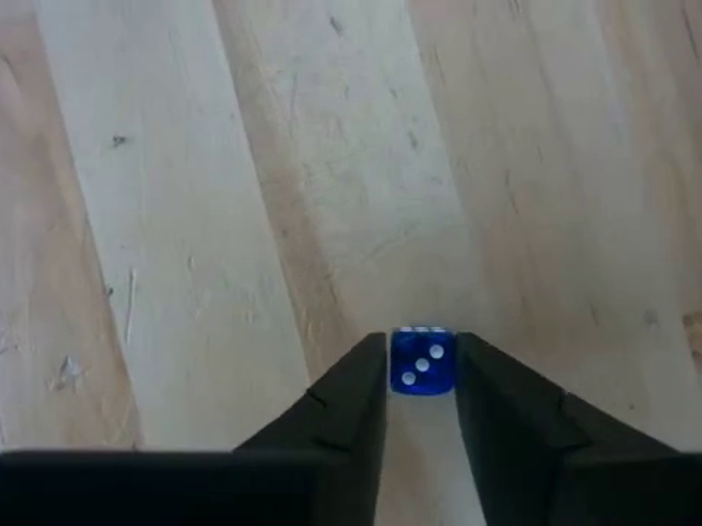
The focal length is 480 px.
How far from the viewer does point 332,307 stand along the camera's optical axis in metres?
0.116

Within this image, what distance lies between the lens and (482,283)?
113mm

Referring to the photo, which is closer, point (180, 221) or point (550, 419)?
point (550, 419)

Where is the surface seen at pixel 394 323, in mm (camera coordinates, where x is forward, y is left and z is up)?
(115, -11, -15)

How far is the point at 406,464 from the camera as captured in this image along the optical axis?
114 millimetres

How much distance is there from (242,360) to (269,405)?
13 millimetres

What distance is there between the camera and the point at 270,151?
4.64 inches

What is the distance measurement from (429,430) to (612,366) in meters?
0.047

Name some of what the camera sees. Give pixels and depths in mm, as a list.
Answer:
- tiny blue die [422, 361]: 104 mm

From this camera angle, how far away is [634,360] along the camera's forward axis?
4.33 inches

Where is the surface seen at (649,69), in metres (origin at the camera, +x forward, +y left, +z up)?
(0.111, -0.072, 0.047)

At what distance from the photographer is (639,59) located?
0.111 m

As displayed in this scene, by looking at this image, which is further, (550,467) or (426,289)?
(426,289)

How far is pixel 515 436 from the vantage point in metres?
0.069

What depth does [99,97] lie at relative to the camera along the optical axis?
0.121 metres

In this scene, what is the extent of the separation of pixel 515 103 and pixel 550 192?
0.023 m

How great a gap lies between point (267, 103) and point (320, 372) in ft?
0.219
